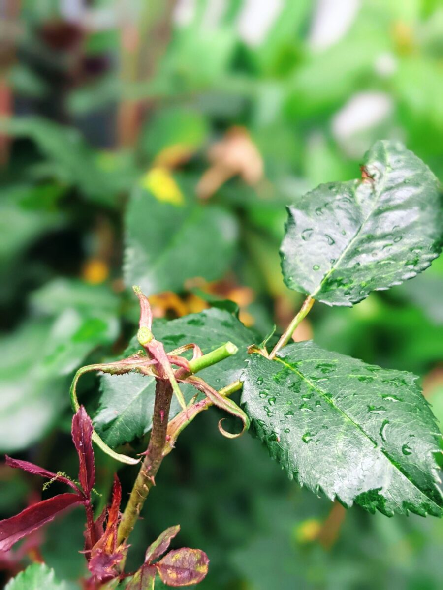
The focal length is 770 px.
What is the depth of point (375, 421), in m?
0.182
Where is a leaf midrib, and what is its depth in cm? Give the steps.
Position in the image: (360, 228)
Endpoints: (313, 297), (387, 153)
Apparent size = √((387 - 313)² + (297 - 153)²) = 162 px
Actual size ≈ 4.5 cm
Distance from the camera = focal length · actual size / apparent size = 770 · 4.5 / 162 = 21.4 cm
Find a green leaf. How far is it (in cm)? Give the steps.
Position in the image: (141, 388)
Endpoints: (95, 429), (237, 319)
Apparent size = √((237 - 95)² + (429 - 319)²) = 180 px
Actual size ≈ 4.8 cm
Distance from the camera = focal length · actual size / apparent size = 770 · 4.8 / 180 = 20.5 cm
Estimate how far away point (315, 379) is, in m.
0.195
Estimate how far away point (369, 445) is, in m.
0.180
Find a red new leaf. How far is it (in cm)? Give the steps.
Position in the image: (109, 542)
Endpoints: (101, 580), (117, 477)
Apparent size = √((117 - 101)² + (580 - 477)²) = 104 px
Actual size ≈ 2.5 cm
Distance from the camera = focal length · actual size / apparent size = 770 · 2.5 / 104 = 18.5 cm
